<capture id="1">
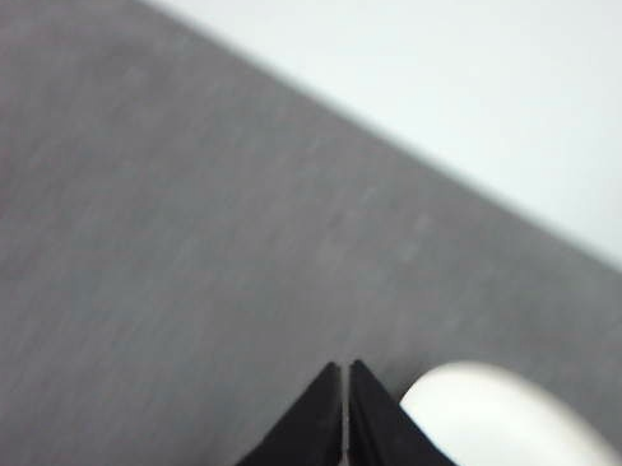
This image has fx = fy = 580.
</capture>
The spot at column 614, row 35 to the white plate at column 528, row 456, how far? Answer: ~0.504 m
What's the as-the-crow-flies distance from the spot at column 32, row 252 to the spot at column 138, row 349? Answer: Around 0.074 m, point to point.
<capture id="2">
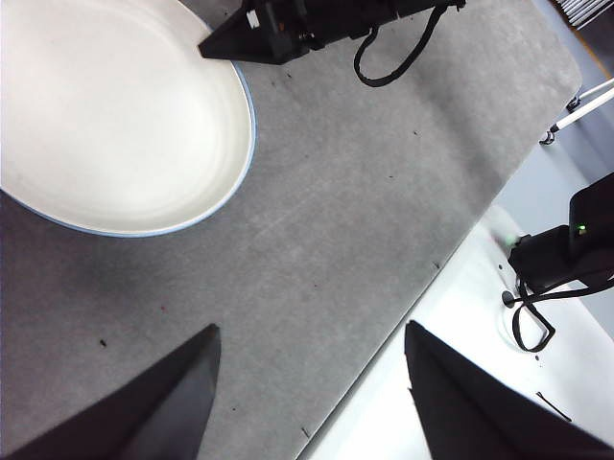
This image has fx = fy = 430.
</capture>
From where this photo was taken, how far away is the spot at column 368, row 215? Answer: It's roughly 0.435 m from the lens.
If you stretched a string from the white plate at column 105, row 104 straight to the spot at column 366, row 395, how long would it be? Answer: Best guess: 0.302 m.
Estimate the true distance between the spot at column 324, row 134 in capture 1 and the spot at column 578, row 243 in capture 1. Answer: My estimate is 0.380 m.
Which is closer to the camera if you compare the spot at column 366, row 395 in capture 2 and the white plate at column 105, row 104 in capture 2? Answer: The nearer one is the white plate at column 105, row 104 in capture 2.
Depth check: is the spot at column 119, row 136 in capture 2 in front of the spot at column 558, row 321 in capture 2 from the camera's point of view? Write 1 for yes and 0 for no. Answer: 1
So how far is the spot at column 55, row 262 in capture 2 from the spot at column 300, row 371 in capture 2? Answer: I get 0.191 m.
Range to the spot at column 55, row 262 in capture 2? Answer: Around 0.282 m.
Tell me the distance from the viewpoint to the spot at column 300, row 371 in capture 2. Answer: Approximately 0.344 m.
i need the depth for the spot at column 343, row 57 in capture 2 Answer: Close to 0.494 m.
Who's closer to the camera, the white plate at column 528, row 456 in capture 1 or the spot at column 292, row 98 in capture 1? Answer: Going with the white plate at column 528, row 456 in capture 1.
